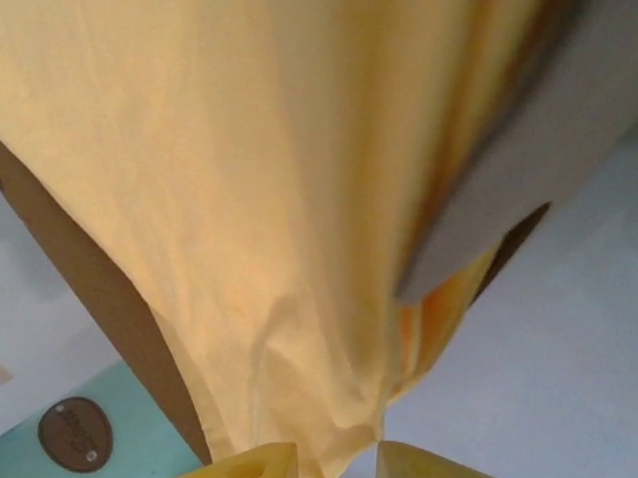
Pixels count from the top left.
Between pixel (x=156, y=219) and pixel (x=69, y=270), the one closer to the camera is pixel (x=156, y=219).
The estimated depth of pixel (x=547, y=108) from the camera is 7.5 cm.
Pixel (x=547, y=108) and pixel (x=156, y=219) sit about 10.1 cm from each other.
From the viewpoint of this photo, pixel (x=438, y=135) is 7.2 cm away.
